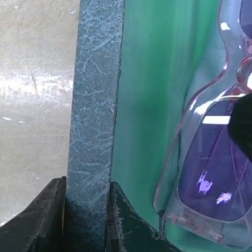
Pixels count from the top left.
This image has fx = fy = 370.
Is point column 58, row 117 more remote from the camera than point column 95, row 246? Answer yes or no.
Yes

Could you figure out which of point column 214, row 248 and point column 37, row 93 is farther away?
Point column 37, row 93

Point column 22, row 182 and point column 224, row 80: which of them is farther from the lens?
Point column 22, row 182

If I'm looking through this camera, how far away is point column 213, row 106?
About 0.157 meters

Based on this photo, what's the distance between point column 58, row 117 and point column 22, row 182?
About 0.047 meters

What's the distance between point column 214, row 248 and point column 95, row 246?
About 0.070 meters

